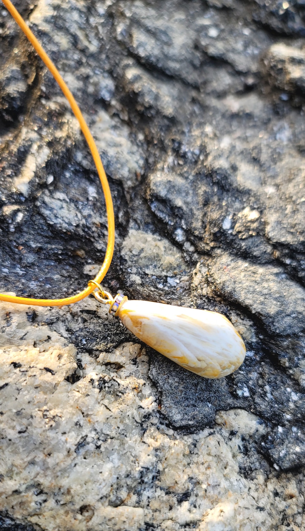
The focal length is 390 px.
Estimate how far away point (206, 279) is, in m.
0.120
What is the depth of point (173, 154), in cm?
13.1
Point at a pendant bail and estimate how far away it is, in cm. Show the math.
Pixel: (107, 297)
Opposite edges: (88, 283), (119, 306)
Size in pixels = sqrt((119 - 88)^2 + (306 - 283)^2) = 39 px
True size: about 1.1 cm
Depth = focal length * true size / size in pixels = 390 * 1.1 / 39 = 11.0 cm
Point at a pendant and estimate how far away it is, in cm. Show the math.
Pixel: (182, 334)
Opposite edges: (93, 294), (242, 360)
Size in pixels = sqrt((242 - 93)^2 + (360 - 294)^2) = 163 px
True size: about 4.5 cm
Depth = focal length * true size / size in pixels = 390 * 4.5 / 163 = 10.8 cm
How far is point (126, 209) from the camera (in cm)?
12.9
